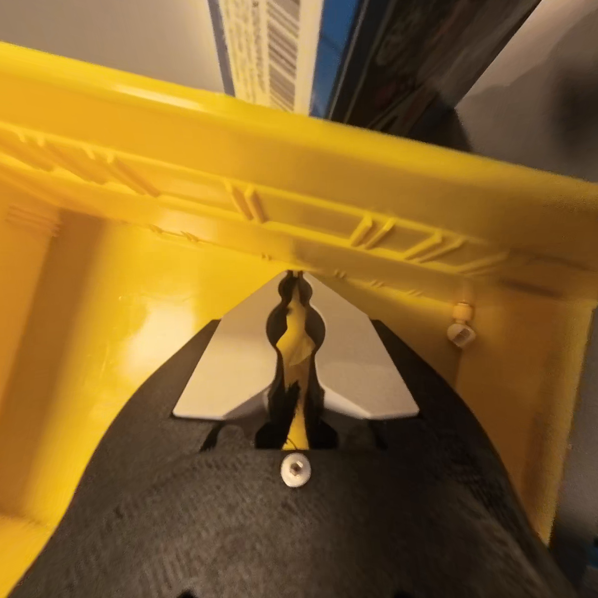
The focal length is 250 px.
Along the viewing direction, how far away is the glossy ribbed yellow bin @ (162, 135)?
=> It's roughly 6.4 cm from the lens.
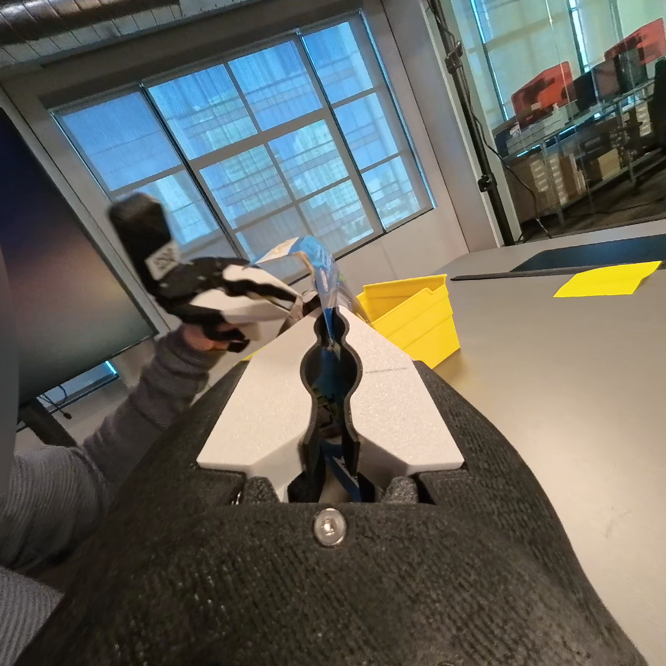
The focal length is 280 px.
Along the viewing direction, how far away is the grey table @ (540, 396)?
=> It's roughly 24.4 cm from the lens.
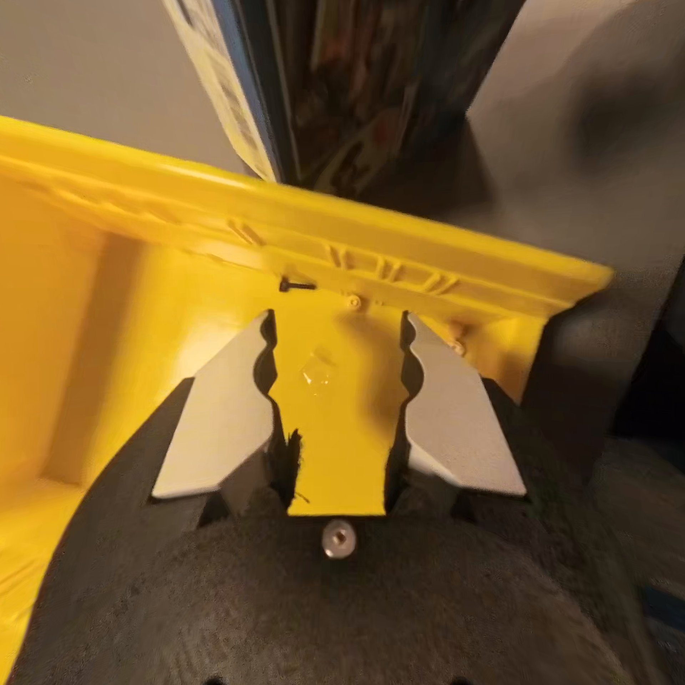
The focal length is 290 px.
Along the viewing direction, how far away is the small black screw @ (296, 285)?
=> It's roughly 19.2 cm from the lens.
